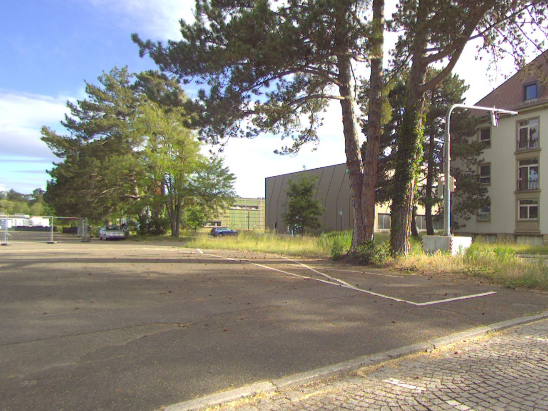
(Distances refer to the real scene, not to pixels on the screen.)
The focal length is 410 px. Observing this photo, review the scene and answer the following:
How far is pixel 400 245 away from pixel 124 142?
35.7m

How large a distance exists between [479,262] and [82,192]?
130 feet

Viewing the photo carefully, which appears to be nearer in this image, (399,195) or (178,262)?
(178,262)

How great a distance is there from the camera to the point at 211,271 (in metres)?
10.8

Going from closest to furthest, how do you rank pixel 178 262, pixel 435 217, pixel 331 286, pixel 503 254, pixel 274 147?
pixel 331 286, pixel 178 262, pixel 503 254, pixel 274 147, pixel 435 217

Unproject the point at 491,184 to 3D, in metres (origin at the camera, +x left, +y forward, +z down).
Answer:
(-21.10, 38.66, -2.00)

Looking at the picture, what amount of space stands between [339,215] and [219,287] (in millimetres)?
39679

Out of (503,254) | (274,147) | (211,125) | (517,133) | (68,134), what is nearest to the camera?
(211,125)

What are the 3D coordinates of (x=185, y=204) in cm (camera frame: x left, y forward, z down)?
(876, 4177, -5)

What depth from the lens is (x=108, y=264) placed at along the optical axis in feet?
37.3

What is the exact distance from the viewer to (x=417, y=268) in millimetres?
11731

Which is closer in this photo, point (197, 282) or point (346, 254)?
point (197, 282)

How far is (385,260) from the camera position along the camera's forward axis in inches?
511

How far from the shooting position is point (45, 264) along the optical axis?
36.8 feet

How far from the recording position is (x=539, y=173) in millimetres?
34844

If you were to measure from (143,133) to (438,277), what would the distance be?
3660 cm

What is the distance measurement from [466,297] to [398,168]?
23.4ft

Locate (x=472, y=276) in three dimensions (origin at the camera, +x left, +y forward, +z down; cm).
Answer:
(-514, 1023, 175)

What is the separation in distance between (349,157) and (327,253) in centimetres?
352

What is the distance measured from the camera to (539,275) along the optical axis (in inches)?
364

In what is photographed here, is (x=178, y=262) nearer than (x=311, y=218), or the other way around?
(x=178, y=262)

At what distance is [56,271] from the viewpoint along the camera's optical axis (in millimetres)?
10185

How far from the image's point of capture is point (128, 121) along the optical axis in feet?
138
